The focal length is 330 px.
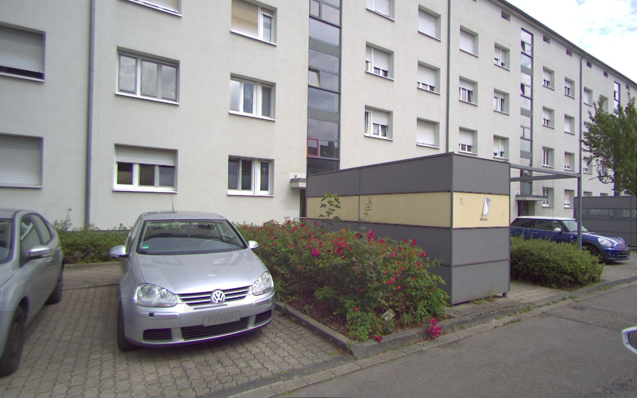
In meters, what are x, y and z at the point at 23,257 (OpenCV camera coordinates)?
(-3.32, 0.60, 3.64)

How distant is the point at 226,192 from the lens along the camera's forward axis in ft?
37.5

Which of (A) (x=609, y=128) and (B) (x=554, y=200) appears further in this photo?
(B) (x=554, y=200)

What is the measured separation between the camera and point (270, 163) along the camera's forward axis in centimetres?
1248

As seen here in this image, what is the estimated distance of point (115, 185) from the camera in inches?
392

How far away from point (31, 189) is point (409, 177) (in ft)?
31.9

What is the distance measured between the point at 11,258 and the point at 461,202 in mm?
5780

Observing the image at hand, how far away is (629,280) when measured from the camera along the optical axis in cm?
727

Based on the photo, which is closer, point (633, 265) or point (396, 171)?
point (396, 171)

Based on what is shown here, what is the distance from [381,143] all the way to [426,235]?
10.5 m

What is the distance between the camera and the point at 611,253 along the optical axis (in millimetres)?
10255

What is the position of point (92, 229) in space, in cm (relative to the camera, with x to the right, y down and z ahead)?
(-594, 69, 849)

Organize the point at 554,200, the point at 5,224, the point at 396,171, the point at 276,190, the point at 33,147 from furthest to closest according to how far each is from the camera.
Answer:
1. the point at 554,200
2. the point at 276,190
3. the point at 33,147
4. the point at 396,171
5. the point at 5,224

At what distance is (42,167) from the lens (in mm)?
8831

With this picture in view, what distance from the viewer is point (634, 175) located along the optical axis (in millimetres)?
18823

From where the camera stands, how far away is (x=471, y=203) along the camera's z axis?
17.3 feet

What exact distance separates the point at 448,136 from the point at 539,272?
12.3 m

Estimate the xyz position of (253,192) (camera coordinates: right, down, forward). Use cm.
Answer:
(-250, -32, 1207)

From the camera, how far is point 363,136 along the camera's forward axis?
1472 cm

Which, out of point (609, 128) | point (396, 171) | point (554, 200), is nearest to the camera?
point (396, 171)

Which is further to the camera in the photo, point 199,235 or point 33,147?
point 33,147

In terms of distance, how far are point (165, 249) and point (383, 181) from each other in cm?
398

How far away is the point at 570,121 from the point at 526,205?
9.02 m
